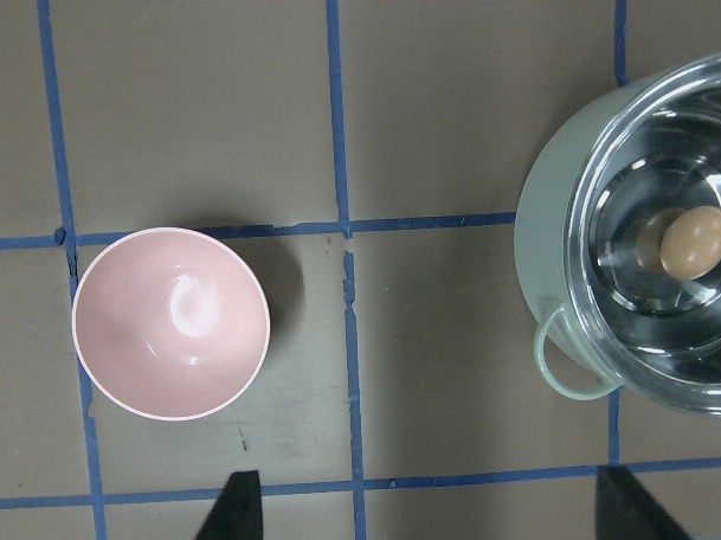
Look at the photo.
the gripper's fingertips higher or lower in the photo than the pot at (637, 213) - lower
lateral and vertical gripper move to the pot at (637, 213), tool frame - 19.7 cm right / 8.6 cm up
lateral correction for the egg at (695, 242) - right
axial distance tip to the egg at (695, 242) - 25.8 cm
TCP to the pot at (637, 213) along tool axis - 29.8 cm
